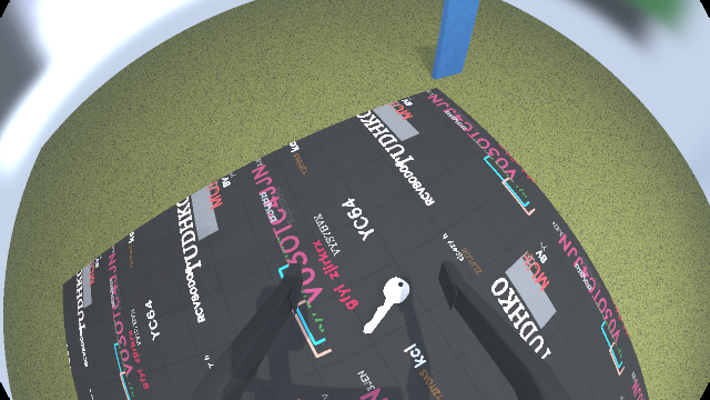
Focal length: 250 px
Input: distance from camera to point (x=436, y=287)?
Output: Roughly 17.6 cm.
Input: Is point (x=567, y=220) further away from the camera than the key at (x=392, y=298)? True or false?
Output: True.
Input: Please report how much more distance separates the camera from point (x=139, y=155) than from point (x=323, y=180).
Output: Close to 99.7 cm.
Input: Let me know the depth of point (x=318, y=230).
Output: It's roughly 20.3 cm from the lens.
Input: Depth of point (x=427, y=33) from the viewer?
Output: It's about 176.8 cm away.
